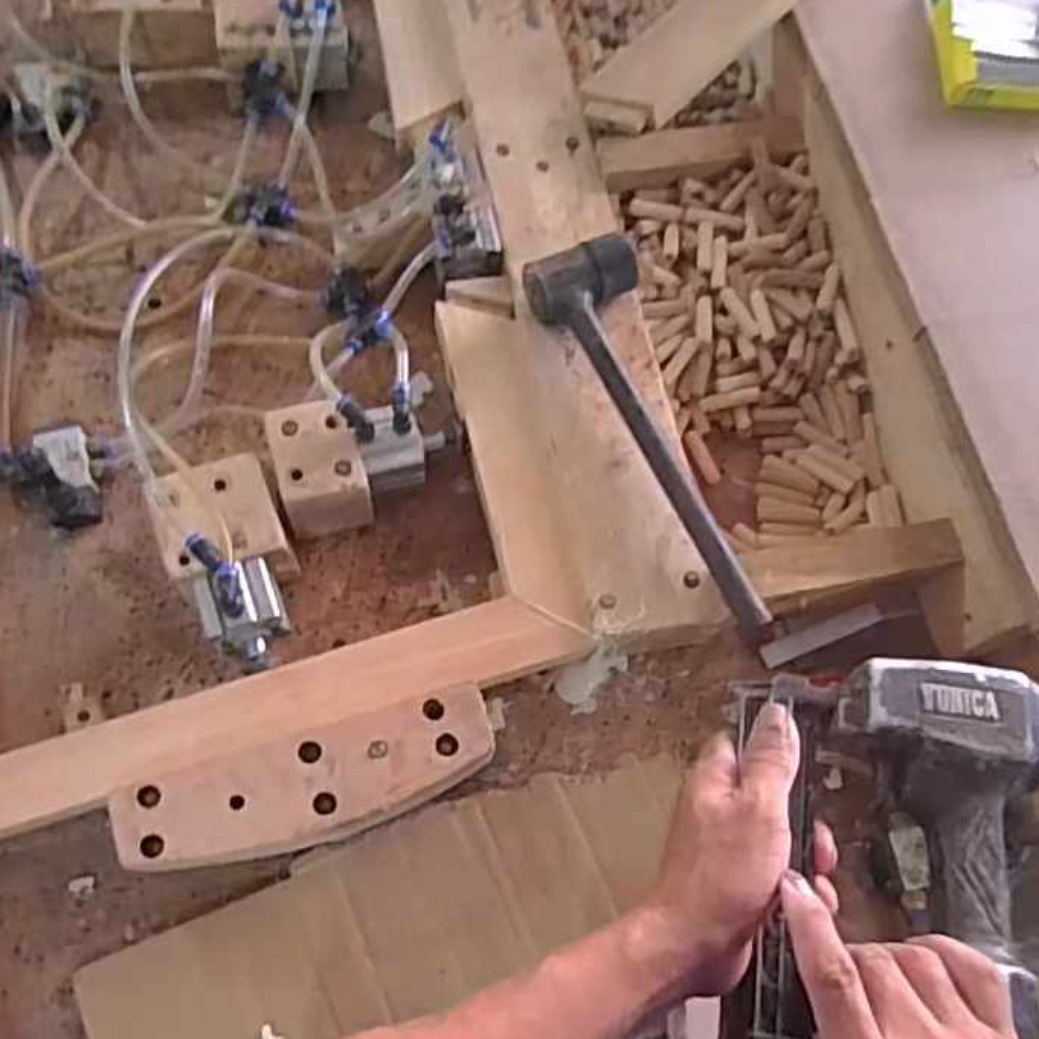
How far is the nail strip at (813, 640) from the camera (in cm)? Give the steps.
Endpoints: (762, 661), (878, 607)
Actual span ≈ 10.2 cm
Apparent span = √((878 - 762)² + (661 - 607)²) = 128 px
Focal length ≈ 890 px
Depth = focal length · actual span / apparent span = 890 · 10.2 / 128 = 70.9 cm
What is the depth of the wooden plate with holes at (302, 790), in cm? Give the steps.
Endpoints: (115, 849), (494, 735)
Actual span ≈ 25.9 cm
Apparent span = √((494 - 115)² + (849 - 735)²) = 396 px
Depth = focal length · actual span / apparent span = 890 · 25.9 / 396 = 58.2 cm
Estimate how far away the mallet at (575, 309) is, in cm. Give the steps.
Endpoints: (605, 233), (757, 646)
Actual span ≈ 32.7 cm
Apparent span = √((757 - 605)² + (646 - 233)²) = 440 px
Depth = focal length · actual span / apparent span = 890 · 32.7 / 440 = 66.1 cm
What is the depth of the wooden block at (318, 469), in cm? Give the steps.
Endpoints: (304, 402), (336, 534)
Actual span ≈ 10.4 cm
Apparent span = √((336 - 304)² + (534 - 402)²) = 136 px
Depth = focal length · actual span / apparent span = 890 · 10.4 / 136 = 68.1 cm
